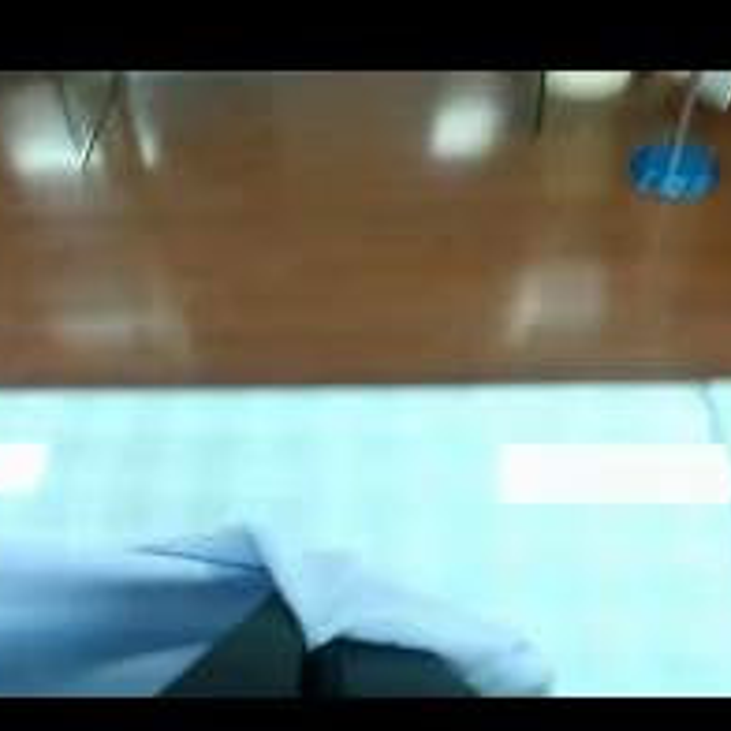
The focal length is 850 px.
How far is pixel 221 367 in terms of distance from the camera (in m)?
0.86

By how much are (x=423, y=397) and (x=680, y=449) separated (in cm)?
23.1

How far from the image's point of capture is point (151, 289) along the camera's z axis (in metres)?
0.94

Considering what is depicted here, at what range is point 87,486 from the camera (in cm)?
76.1

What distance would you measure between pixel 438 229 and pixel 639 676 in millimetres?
548

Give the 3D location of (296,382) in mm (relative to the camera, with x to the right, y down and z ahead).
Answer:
(-68, 17, 839)

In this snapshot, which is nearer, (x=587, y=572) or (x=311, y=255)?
(x=587, y=572)

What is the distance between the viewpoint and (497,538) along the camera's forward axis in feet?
2.33

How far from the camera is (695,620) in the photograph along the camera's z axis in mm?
651

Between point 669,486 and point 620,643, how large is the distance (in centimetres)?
16.0

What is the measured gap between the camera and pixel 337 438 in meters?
0.79

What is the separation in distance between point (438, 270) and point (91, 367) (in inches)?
15.08

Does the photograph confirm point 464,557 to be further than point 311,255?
No

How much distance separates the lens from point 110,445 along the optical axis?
0.79 meters

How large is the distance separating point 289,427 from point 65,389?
23.5 cm

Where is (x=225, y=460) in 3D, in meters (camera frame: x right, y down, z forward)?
(-0.129, 0.087, 0.777)

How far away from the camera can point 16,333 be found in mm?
897

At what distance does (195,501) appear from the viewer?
0.75m

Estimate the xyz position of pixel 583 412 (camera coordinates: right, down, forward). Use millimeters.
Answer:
(200, 44, 802)

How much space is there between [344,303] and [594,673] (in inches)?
17.82
